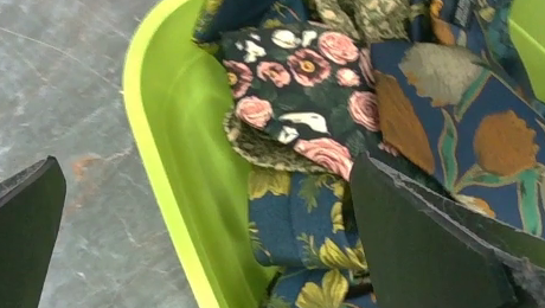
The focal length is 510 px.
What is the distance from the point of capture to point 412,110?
27.5 centimetres

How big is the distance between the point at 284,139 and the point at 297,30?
70 mm

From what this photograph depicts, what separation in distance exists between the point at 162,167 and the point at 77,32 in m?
0.144

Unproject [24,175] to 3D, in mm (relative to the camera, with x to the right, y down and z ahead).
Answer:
(-61, 6, 120)

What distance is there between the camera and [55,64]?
32.1 cm

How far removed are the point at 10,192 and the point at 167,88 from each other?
206 mm

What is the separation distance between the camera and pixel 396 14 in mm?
305

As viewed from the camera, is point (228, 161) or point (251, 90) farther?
point (228, 161)

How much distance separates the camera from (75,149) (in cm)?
31.5

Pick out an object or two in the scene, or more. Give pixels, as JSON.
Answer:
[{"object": "lime-green bin", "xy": [174, 134]}]

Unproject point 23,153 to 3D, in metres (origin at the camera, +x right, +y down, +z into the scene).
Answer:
(-0.158, 0.000, 0.308)

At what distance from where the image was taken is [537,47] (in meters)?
0.353

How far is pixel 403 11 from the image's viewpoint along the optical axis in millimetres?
306

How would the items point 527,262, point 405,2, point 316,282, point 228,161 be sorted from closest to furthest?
point 527,262, point 316,282, point 405,2, point 228,161

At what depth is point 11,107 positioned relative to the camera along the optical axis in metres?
0.311

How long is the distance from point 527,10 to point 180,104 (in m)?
0.233

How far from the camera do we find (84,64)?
0.325 metres

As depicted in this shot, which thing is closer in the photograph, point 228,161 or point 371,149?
point 371,149
